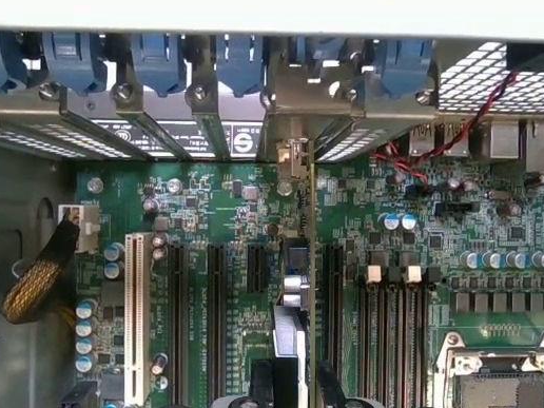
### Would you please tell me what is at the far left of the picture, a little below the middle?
A bundle of cables in a braided sleeve

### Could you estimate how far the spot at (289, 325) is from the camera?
Around 13.5 centimetres.

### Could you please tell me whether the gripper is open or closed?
Closed, or nearly closed, on a card

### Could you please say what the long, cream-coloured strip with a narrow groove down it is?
An expansion slot

